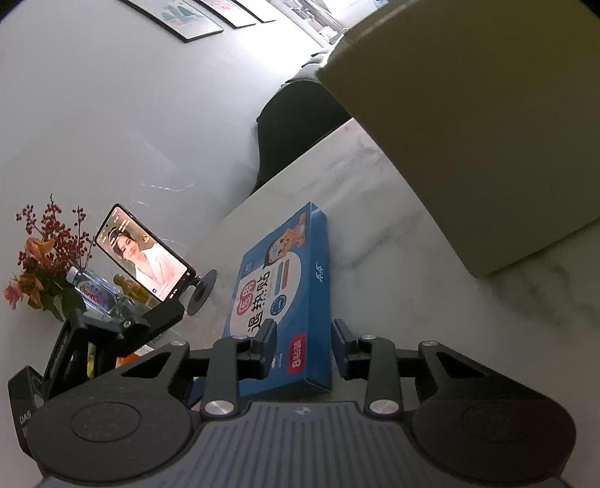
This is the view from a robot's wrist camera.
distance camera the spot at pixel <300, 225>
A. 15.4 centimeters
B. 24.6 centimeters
B

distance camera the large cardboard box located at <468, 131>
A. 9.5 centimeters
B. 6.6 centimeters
B

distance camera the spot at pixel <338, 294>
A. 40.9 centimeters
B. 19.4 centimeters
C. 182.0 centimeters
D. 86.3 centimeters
B

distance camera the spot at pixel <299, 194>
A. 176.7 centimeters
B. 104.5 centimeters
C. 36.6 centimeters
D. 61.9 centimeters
C

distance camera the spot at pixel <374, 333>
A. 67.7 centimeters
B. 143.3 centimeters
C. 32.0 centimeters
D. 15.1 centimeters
D

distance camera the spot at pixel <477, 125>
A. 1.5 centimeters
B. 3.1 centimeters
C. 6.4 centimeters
C

